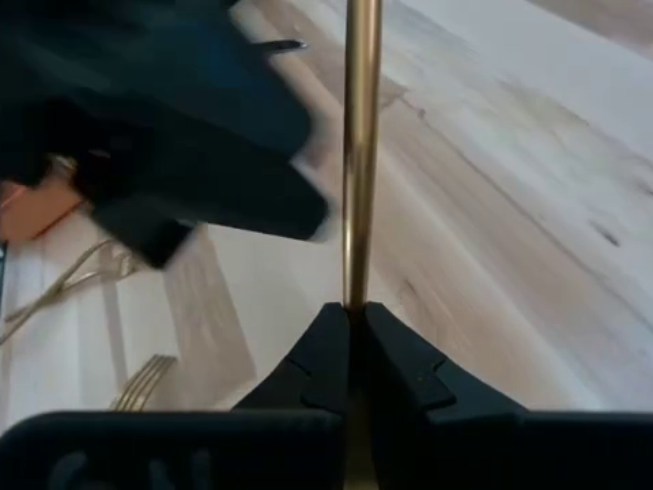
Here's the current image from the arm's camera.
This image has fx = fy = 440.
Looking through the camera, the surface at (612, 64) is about 23.6 centimetres away.
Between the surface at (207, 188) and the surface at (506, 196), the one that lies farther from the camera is the surface at (506, 196).
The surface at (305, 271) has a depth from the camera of 26.5 centimetres.
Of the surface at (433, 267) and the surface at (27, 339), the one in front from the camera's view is the surface at (433, 267).
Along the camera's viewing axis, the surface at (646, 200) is 19.6 centimetres out.
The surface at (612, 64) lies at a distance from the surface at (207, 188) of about 23.3 centimetres.
